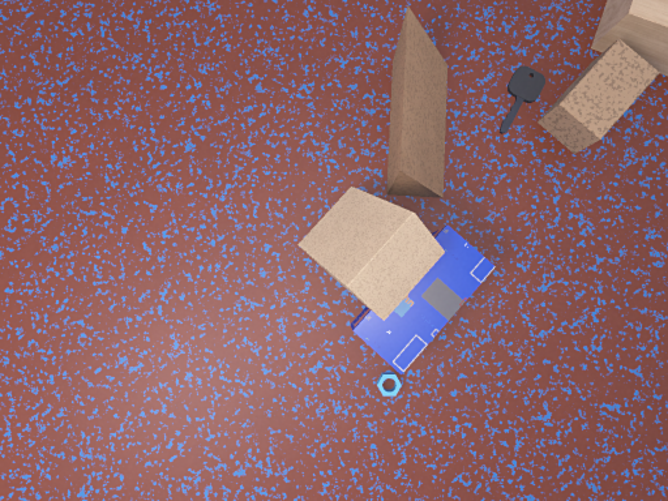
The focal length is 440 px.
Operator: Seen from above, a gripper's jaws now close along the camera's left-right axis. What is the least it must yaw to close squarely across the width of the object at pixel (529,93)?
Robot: 28 degrees
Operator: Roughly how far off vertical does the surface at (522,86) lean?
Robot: 90 degrees
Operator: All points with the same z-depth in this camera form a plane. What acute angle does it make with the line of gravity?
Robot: 85 degrees
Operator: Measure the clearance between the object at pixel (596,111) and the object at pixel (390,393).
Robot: 22.9cm
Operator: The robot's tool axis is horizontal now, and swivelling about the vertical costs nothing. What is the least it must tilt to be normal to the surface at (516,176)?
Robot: 90 degrees
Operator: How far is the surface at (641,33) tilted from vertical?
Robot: 0 degrees
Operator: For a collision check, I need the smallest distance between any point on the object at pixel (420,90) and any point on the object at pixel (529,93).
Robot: 4.4cm
